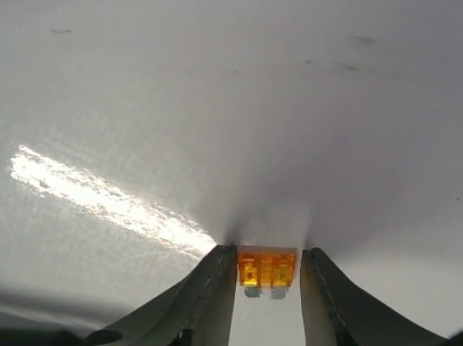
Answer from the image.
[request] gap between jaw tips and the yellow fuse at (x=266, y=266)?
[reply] Approximately 5mm
